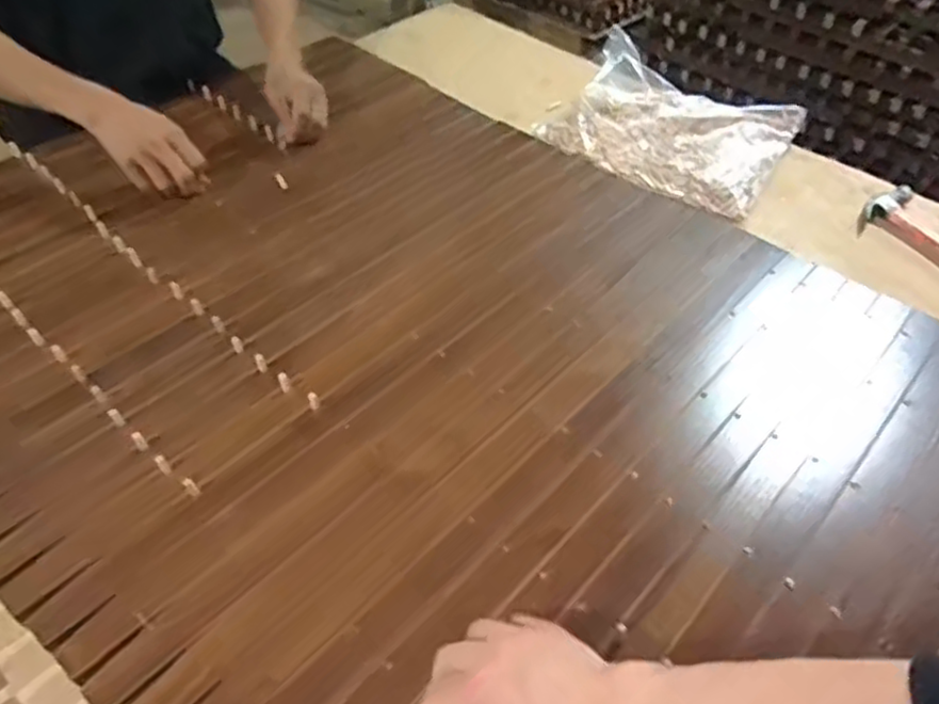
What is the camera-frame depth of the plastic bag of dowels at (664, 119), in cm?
103.4
